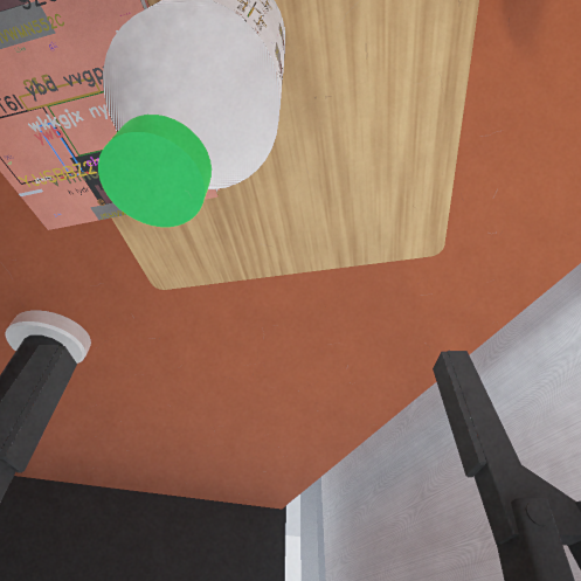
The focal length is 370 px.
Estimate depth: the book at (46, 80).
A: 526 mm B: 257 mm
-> B: 257 mm
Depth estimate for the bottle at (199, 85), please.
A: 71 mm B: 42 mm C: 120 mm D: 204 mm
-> C: 120 mm
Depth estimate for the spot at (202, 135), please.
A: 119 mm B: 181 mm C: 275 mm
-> A: 119 mm
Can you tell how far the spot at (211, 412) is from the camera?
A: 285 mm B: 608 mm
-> B: 608 mm
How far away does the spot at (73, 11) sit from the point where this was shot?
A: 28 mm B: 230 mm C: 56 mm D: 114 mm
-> B: 230 mm
